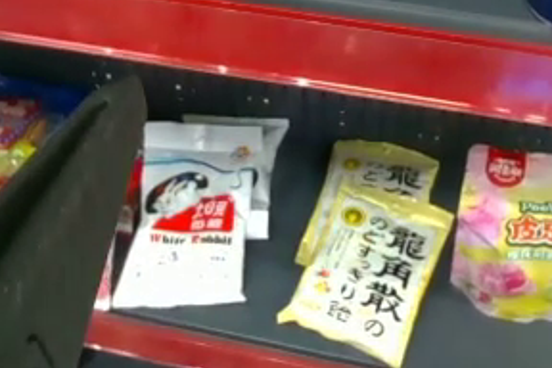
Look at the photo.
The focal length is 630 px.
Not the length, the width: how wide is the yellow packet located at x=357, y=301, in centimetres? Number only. 11.9
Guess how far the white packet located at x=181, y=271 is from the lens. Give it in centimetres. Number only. 67.7
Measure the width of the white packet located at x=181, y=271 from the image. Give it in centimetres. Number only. 11.6
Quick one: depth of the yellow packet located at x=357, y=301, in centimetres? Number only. 65.7
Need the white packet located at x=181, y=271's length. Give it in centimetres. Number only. 21.1
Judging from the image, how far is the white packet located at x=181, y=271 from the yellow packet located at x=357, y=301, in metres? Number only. 0.191
